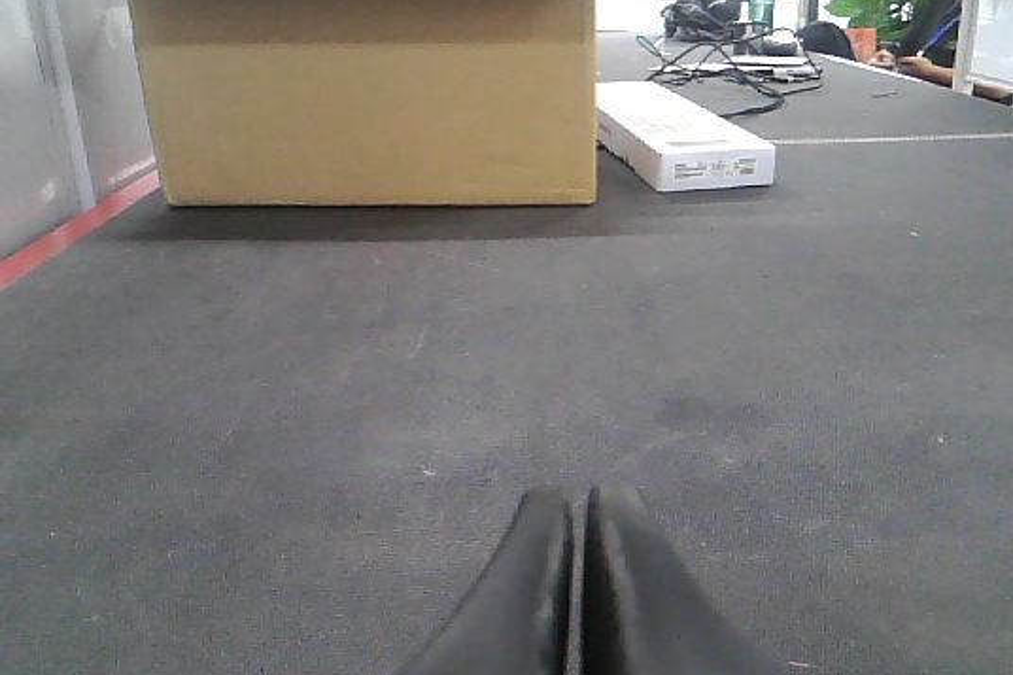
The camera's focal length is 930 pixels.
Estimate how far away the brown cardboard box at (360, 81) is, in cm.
90.7
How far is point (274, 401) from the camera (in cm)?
56.1
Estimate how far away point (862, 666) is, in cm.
35.1
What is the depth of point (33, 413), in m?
0.549
